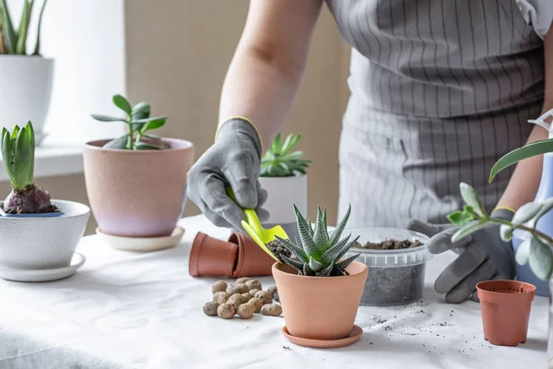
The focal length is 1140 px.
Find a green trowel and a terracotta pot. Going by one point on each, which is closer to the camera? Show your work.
Green trowel: pixel (258, 228), depth ~ 151.8 cm
Terracotta pot: pixel (137, 187), depth ~ 175.4 cm
Depths: 151.8 < 175.4
Closer to the camera: green trowel
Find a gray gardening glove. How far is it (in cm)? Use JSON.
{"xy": [230, 172], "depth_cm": 161.1}
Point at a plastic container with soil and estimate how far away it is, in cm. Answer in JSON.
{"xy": [392, 266], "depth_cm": 148.2}
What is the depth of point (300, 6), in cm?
188.9
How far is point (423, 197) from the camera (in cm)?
193.1
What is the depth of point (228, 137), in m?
1.668
